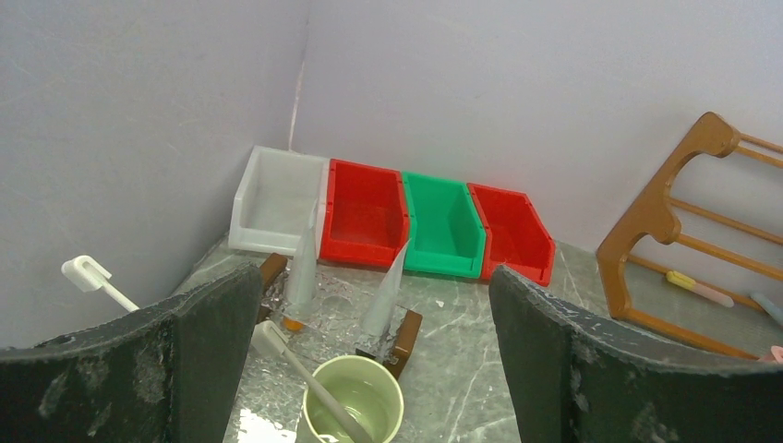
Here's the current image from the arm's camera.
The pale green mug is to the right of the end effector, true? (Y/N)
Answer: N
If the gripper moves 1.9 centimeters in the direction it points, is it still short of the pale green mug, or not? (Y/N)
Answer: Y
